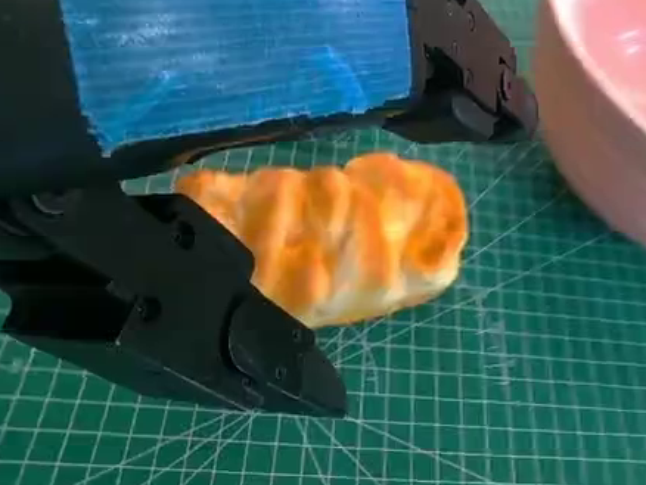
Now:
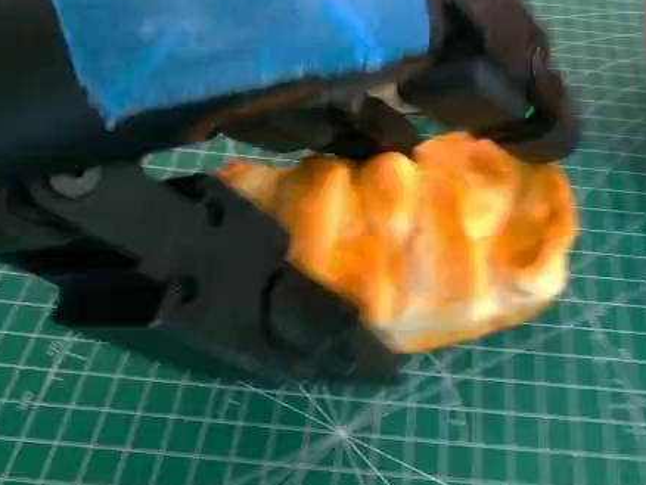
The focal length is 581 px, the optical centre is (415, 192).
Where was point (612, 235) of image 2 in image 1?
[496, 234]
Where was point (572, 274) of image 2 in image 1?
[465, 265]
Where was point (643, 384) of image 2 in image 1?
[512, 349]
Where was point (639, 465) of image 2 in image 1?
[505, 407]
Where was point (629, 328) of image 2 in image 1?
[504, 307]
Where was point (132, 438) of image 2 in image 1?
[111, 395]
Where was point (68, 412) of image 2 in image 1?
[53, 374]
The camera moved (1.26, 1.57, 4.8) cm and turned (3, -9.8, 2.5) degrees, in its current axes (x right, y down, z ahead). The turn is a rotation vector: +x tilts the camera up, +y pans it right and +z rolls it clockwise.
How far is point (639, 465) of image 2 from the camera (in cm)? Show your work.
Match in image 1: (505, 407)
Lens distortion: small
Corrected for the turn = (505, 407) rotated by (-3, 9.8, -2.5) degrees = (625, 446)
Disparity in y = 446 - 465 = -19 px
Pixels from centre = 446 - 192 = 254 px
Depth = (focal length * move down - pixels from centre * move ahead) / disparity = (581 * 1.57 - 254 * 4.8) / (-19) = (912.17 - 1219.2) / (-19) = -307.03 / (-19) = 16.2 cm
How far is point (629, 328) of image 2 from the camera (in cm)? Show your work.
Match in image 1: (504, 307)
Lens distortion: small
Corrected for the turn = (504, 307) rotated by (-3, 9.8, -2.5) degrees = (617, 338)
Disparity in x = 617 - 629 = -12 px
Pixels from centre = 617 - 415 = 202 px
Depth = (focal length * move right - pixels from centre * move ahead) / disparity = (581 * 1.26 - 202 * 4.8) / (-12) = (732.06 - 969.6) / (-12) = -237.54 / (-12) = 19.8 cm
